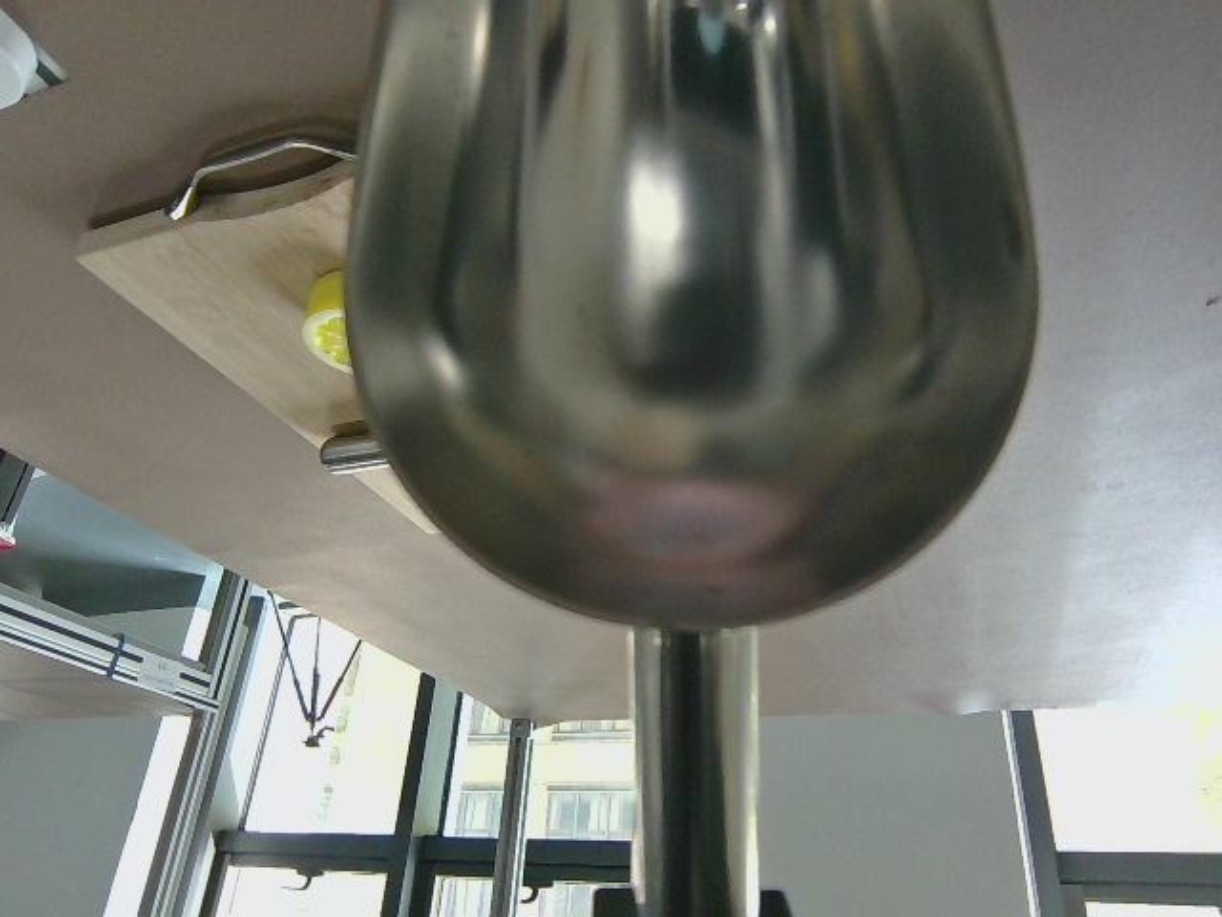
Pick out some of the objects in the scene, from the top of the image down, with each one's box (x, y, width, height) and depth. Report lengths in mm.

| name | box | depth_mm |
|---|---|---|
| white plastic object | [0, 10, 38, 99] | 331 |
| wooden cutting board | [78, 162, 357, 371] | 425 |
| yellow lemon | [302, 269, 49, 104] | 424 |

